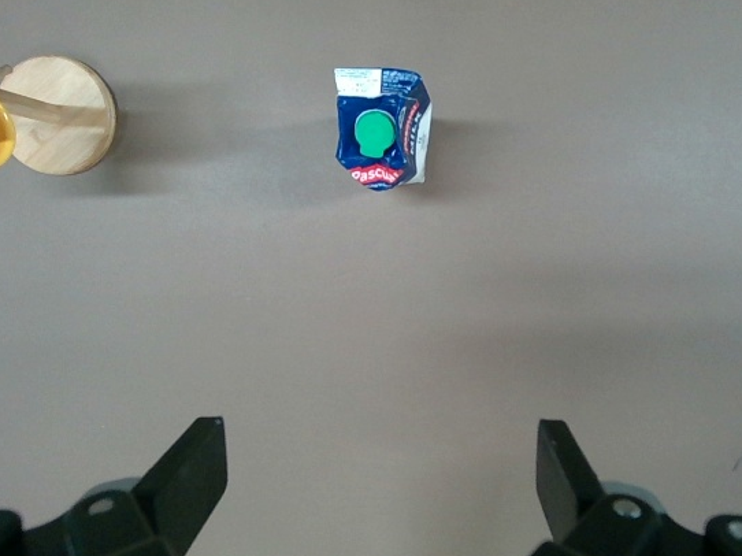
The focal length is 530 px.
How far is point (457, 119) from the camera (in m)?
0.594
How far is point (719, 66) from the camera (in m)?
0.587
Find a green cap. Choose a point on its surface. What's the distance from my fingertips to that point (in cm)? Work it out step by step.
Where the fingertips would meet: pixel (381, 454), depth: about 16.4 cm
Green cap: pixel (375, 125), depth: about 41.3 cm
Ahead = object depth - fingertip depth = 41.3 - 16.4 = 24.9 cm
Right of the fingertips: about -2.0 cm
Down from the fingertips: about -16.2 cm
Total distance = sqrt(ahead^2 + right^2 + down^2) = sqrt(24.9^2 + (-2.0)^2 + (-16.2)^2) = 29.8 cm
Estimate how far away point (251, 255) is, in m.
0.608
